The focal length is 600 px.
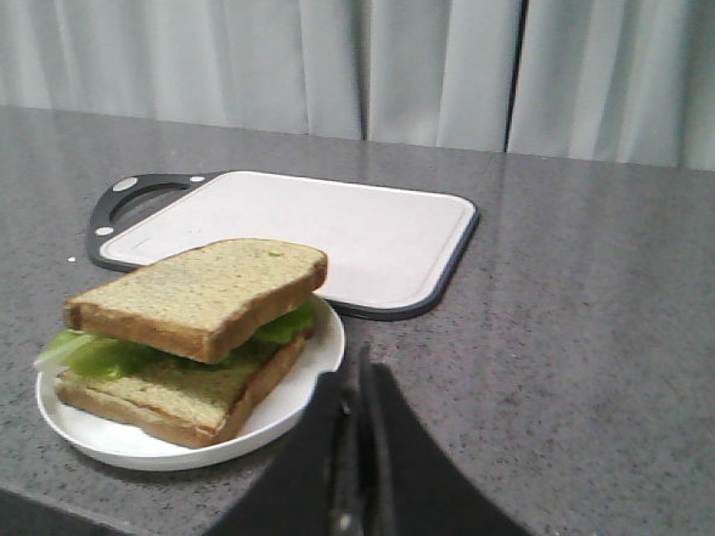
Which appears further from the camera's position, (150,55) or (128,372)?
(150,55)

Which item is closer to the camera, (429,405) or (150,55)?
(429,405)

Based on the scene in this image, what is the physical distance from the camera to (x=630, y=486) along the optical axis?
0.305m

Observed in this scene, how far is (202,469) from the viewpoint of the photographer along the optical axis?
31.4cm

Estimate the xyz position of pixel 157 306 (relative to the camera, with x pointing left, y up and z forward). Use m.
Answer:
(0.109, -0.021, 0.326)

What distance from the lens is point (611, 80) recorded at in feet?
2.313

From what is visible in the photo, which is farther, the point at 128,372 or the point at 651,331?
the point at 651,331

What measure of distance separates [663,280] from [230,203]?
0.408m

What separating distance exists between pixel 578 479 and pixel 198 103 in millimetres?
783

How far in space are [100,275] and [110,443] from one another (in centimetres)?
21.5

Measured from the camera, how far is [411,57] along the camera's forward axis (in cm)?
77.3

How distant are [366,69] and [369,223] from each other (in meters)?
0.323

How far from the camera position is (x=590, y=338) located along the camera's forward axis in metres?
0.416

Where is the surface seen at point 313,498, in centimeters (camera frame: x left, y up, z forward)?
(0.5, -2.8, 7.3)

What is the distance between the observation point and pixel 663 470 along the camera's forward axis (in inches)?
12.38

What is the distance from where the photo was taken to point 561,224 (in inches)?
22.97

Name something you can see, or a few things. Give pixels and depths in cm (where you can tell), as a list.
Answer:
- lettuce [91,354]: 34.1 cm
- plate [311,379]
- top bread [203,292]: 34.2 cm

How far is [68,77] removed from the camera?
968 mm
